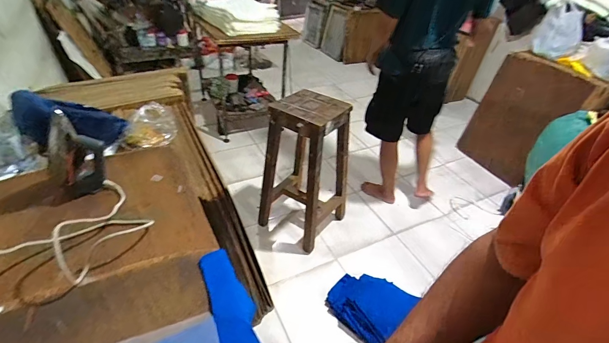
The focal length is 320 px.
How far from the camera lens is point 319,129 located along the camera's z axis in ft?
4.48

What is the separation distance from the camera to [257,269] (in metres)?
1.24

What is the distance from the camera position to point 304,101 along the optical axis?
1.50 meters

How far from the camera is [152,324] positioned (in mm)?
582

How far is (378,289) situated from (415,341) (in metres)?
1.14

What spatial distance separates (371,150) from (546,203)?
2.21m

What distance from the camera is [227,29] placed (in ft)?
7.05

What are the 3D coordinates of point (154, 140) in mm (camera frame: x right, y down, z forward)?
(-490, -103, 1043)

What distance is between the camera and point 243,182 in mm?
2074

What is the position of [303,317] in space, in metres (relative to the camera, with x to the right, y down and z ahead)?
(-0.003, 0.667, 1.461)

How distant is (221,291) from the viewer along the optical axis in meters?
0.65

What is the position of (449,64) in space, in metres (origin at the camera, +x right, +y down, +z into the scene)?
(0.723, -0.532, 1.589)

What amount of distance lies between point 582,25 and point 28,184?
284.7cm

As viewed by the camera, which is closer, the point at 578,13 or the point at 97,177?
the point at 97,177

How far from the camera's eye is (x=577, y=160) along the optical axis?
0.25 m

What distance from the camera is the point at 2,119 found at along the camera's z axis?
84.6 cm

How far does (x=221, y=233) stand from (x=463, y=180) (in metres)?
1.99

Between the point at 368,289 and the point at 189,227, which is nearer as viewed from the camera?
the point at 189,227

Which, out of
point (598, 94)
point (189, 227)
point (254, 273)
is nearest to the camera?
point (189, 227)

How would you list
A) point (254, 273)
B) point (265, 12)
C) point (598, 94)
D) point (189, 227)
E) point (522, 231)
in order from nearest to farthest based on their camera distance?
1. point (522, 231)
2. point (189, 227)
3. point (254, 273)
4. point (598, 94)
5. point (265, 12)

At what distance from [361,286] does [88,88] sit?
1.45 m

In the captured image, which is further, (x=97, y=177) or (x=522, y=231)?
(x=97, y=177)

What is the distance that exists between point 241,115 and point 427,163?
1.47m
